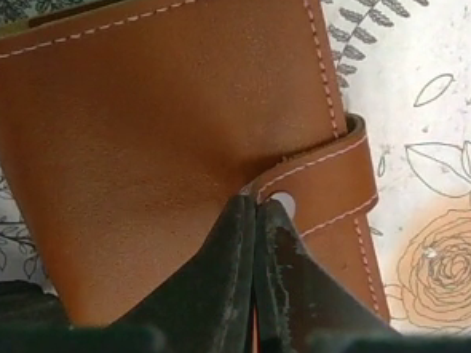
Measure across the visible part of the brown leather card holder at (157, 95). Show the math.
Real span: about 7.9 cm
Edge pixels: (24, 216), (362, 127)
Apparent span = sqrt((362 - 24)^2 + (216 - 127)^2) = 350 px
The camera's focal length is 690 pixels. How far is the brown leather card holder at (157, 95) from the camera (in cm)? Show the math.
Distance from the camera = focal length * real span / apparent span = 690 * 7.9 / 350 = 15.6 cm
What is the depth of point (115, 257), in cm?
15.8
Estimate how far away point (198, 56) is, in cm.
14.4
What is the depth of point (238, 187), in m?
0.157
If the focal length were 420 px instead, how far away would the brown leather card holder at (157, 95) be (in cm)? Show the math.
Distance from the camera = focal length * real span / apparent span = 420 * 7.9 / 350 = 9.5 cm
